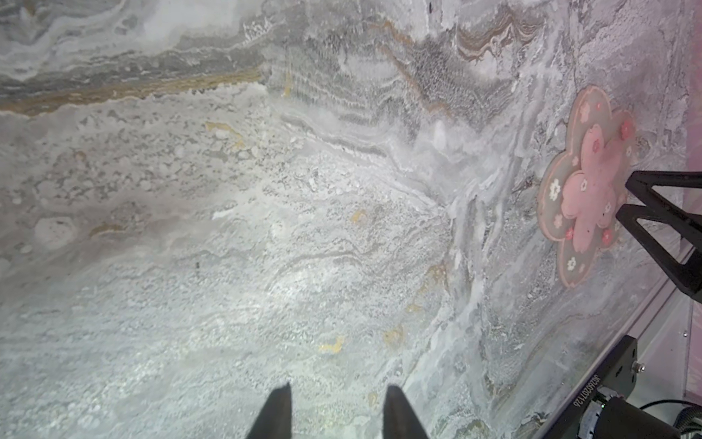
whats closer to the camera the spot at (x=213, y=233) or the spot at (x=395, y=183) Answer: The spot at (x=213, y=233)
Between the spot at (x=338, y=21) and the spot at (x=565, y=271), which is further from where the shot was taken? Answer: The spot at (x=565, y=271)
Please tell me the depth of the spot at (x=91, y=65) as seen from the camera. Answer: 11.1 centimeters
